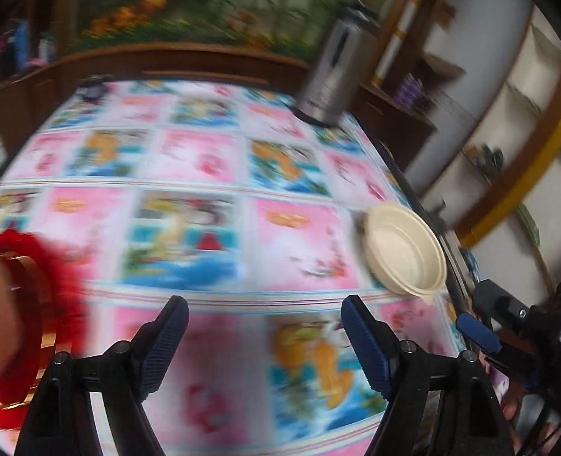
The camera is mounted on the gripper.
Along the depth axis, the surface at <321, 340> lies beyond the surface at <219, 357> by 3.8 cm.
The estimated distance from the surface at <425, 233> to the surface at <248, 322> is 28.9 cm.
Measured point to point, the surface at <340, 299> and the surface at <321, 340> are 5.5 cm apart.
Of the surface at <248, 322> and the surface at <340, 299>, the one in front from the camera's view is the surface at <248, 322>.
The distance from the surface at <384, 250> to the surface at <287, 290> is 16.9 cm.
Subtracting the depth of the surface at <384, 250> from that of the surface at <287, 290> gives -8.1 cm.
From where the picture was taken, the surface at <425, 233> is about 32.0 cm away.
